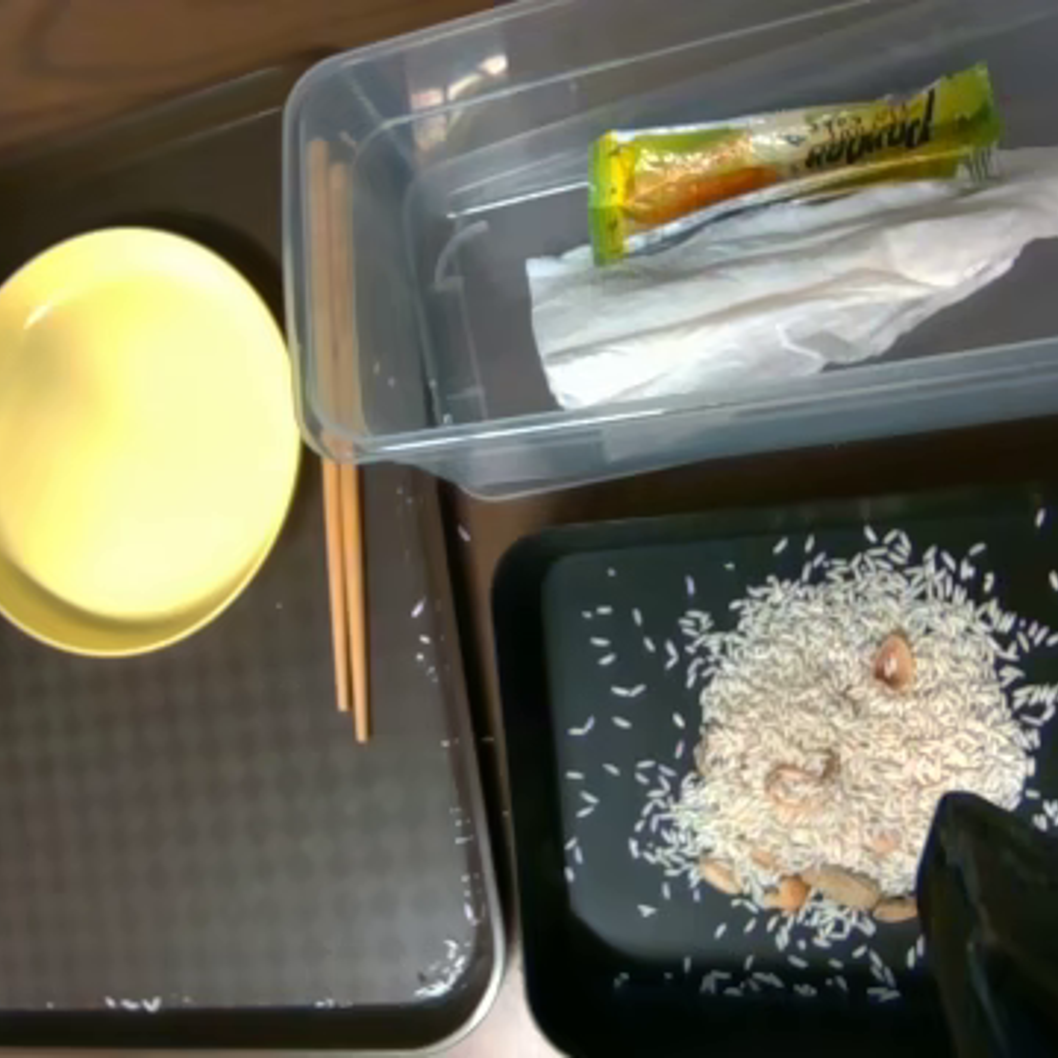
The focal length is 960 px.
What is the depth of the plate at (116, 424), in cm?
42.7
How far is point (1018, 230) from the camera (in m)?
0.299
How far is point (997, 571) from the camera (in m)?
0.322
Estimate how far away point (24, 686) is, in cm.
44.3
